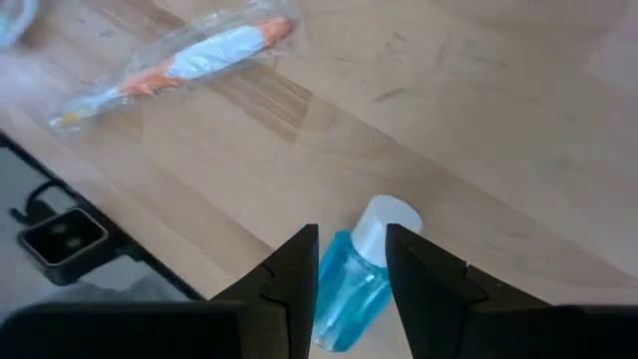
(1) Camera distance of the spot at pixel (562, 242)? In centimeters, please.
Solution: 11.2 centimeters from the camera.
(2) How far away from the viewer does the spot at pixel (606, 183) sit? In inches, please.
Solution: Its depth is about 3.9 inches.
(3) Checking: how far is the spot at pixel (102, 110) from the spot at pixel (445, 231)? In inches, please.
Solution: approx 8.4 inches
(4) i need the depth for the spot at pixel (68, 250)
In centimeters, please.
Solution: It's about 23.4 centimeters away.
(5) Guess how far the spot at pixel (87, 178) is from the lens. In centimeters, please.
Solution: Close to 25.5 centimeters.
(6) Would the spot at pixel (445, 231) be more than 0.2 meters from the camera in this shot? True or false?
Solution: False
